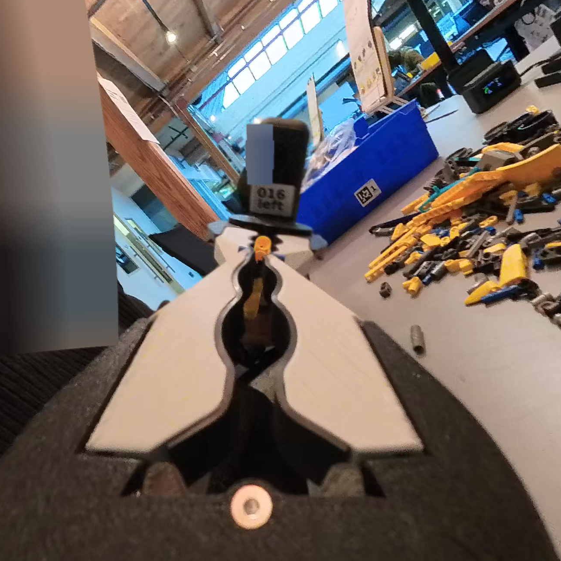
**Question:** How much farther from the camera is pixel 171,190 than the blue bin at pixel 363,168? Reply in plain English.
**Answer:** Something like 143.6cm.

**Question:** How much farther from the camera is pixel 395,191 than pixel 383,432? Reply in plain English.
**Answer:** Something like 55.5cm.

**Question:** How much farther from the camera is pixel 314,177 than pixel 397,400? Reply in plain English.
**Answer:** Something like 56.2cm.

